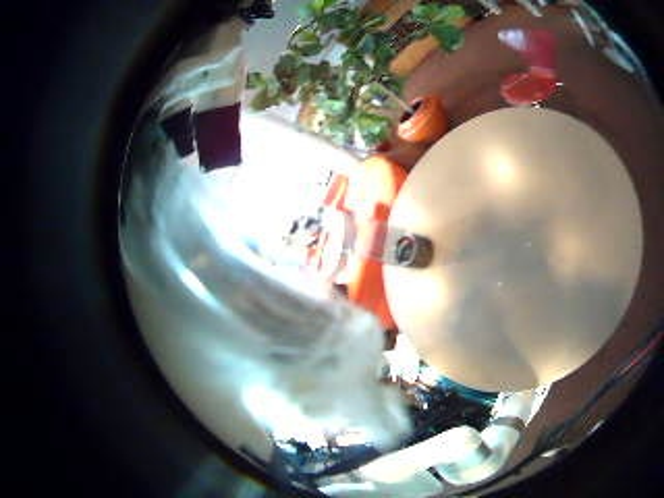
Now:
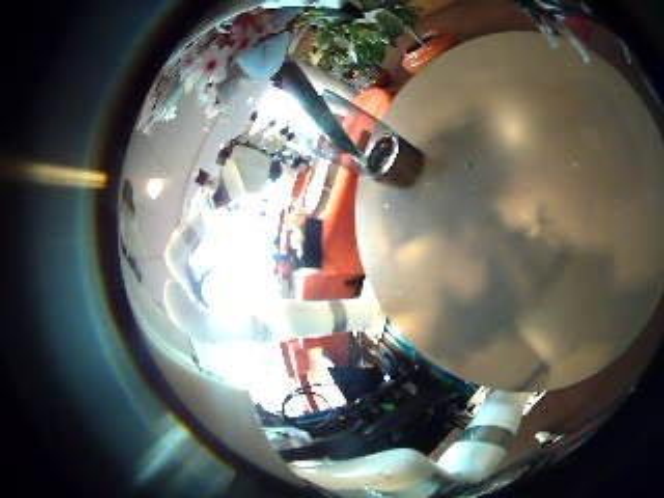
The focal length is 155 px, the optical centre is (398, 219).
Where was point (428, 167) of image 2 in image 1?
[437, 251]
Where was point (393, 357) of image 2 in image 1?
[427, 391]
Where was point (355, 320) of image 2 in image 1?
[395, 368]
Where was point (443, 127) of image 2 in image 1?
[443, 222]
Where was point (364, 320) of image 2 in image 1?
[401, 369]
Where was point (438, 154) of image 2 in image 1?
[444, 241]
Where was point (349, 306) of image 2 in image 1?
[390, 356]
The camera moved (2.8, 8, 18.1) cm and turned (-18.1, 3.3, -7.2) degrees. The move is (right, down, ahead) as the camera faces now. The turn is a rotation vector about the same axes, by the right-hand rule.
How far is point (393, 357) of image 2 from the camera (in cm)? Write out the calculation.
Match in image 1: (427, 391)
Lens distortion: too large to triangulate
Depth ≈ 37.3 cm
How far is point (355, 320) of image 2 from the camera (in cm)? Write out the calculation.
Match in image 1: (395, 368)
Lens distortion: too large to triangulate
Depth ≈ 37.6 cm
